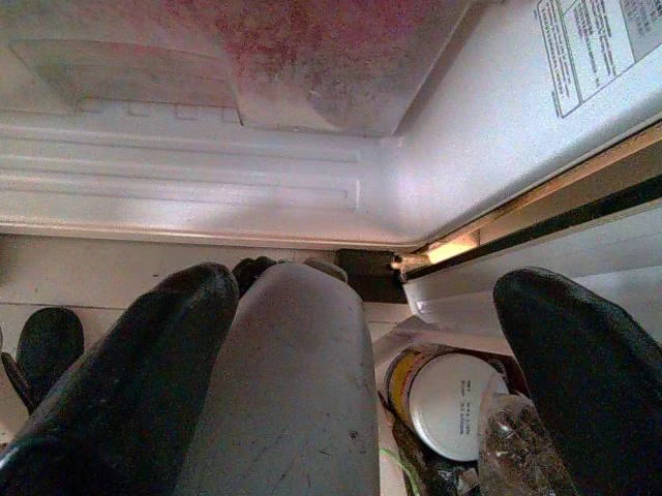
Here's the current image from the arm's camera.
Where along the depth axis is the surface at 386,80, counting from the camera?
Roughly 0.310 meters.
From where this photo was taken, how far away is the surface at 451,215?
Roughly 0.320 meters.
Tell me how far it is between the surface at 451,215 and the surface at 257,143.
Roughly 0.189 meters.
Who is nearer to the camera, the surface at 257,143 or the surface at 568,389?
The surface at 568,389.
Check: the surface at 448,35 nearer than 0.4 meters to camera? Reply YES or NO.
YES.
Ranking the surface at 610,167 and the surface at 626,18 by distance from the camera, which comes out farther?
The surface at 610,167.
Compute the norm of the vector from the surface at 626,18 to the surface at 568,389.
Roughly 0.142 meters.
